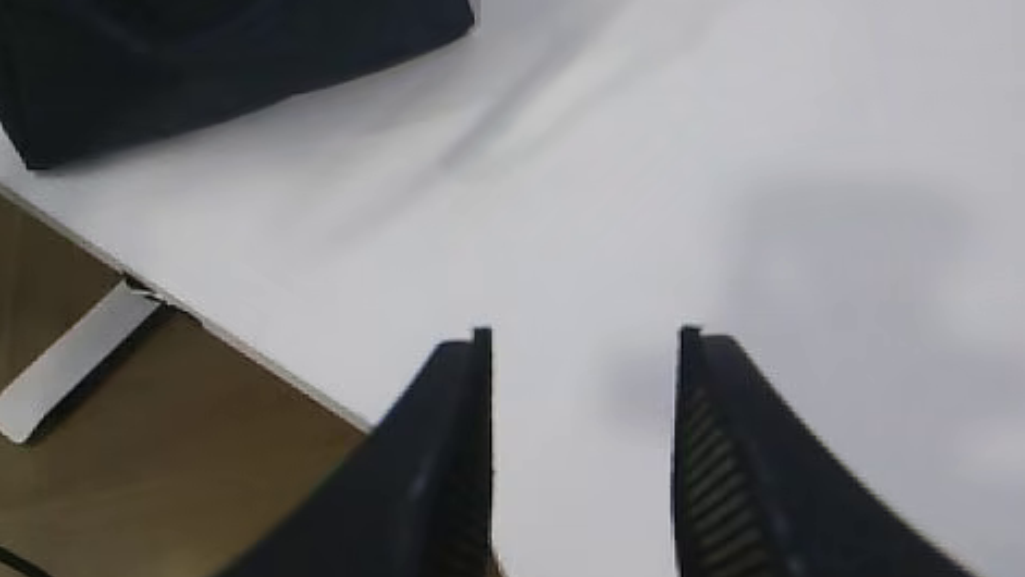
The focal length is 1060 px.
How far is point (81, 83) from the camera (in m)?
0.473
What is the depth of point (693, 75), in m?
0.569
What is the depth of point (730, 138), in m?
0.545
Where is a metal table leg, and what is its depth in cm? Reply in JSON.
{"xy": [77, 360], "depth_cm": 124.4}
